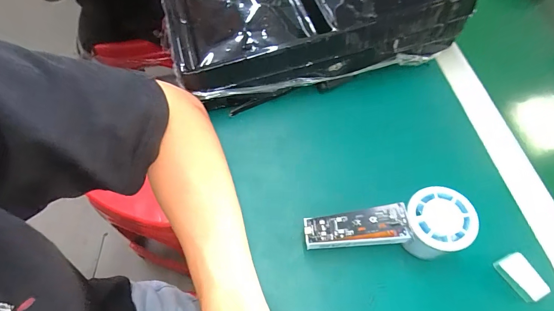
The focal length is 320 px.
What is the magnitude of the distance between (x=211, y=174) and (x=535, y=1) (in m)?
1.924

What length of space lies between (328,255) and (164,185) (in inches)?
6.88

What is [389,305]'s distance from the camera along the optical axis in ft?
1.024

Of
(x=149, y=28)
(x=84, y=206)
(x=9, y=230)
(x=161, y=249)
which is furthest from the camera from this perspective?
(x=84, y=206)

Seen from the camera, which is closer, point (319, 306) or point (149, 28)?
point (319, 306)

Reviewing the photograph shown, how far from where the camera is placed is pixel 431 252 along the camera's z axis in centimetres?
32.5

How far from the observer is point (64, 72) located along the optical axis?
0.740ft

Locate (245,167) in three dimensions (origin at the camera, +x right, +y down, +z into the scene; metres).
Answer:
(-0.037, 0.014, 0.374)

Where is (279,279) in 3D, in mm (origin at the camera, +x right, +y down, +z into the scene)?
(2, 121, 310)

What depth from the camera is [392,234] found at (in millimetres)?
293

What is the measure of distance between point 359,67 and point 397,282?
260 millimetres

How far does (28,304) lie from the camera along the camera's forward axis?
236 millimetres

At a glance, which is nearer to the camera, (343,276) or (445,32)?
(343,276)

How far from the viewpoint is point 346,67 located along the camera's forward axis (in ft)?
1.324

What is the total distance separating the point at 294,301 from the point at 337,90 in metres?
0.257

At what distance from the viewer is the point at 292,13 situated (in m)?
0.418

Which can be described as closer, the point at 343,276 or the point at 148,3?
the point at 343,276

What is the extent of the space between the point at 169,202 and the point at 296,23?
279mm

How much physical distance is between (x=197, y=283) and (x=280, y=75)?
244 mm

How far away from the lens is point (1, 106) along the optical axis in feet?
0.601

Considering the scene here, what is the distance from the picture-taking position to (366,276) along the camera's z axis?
12.45 inches

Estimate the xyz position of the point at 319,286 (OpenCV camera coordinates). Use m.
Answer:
(0.041, 0.128, 0.311)

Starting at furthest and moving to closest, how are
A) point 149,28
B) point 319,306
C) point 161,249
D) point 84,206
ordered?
point 84,206, point 161,249, point 149,28, point 319,306
